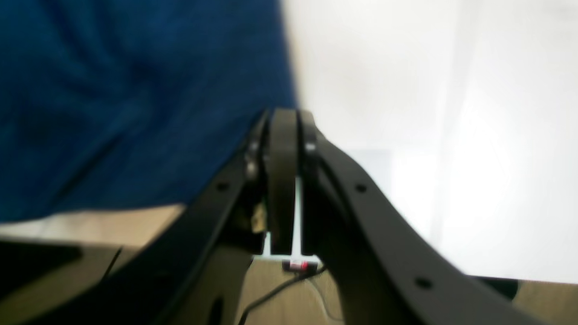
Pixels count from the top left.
Prompt: Estimate depth: the spot at 80,80. Report lengths in centimeters. Digits only.
Response: 17.2

Prompt: At what distance from the camera does the spot at 172,72 appear in centimeters? Digits only.
Response: 16.4

Prompt: camera to the spot at 337,205 distance pls
Report lengths in centimeters. Digits only.
Response: 8.1

